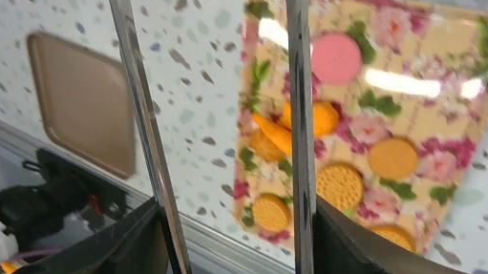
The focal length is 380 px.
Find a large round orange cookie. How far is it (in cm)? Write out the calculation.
Location: (392, 157)
Edge pixels: (369, 158), (417, 158)
Apparent size = 417 - 369 = 48 px
Physical size ≈ 4.1 cm
Distance = focal length * physical size / apparent size = 380 * 4.1 / 48 = 32.5 cm
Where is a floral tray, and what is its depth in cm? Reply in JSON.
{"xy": [439, 62], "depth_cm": 28.9}
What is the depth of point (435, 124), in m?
0.31
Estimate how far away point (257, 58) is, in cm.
36.6
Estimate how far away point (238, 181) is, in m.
0.45
